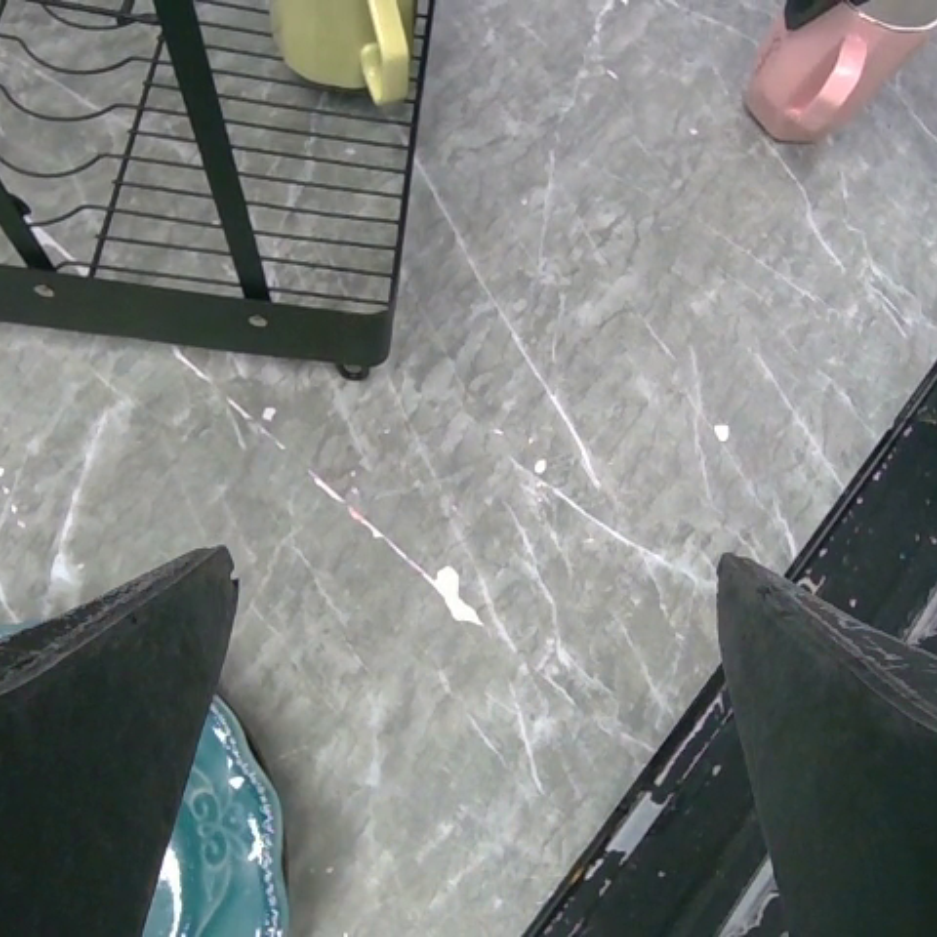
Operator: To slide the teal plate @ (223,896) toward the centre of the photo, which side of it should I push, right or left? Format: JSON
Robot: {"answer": "left"}
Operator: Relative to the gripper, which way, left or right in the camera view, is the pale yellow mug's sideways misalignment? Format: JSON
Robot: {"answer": "left"}
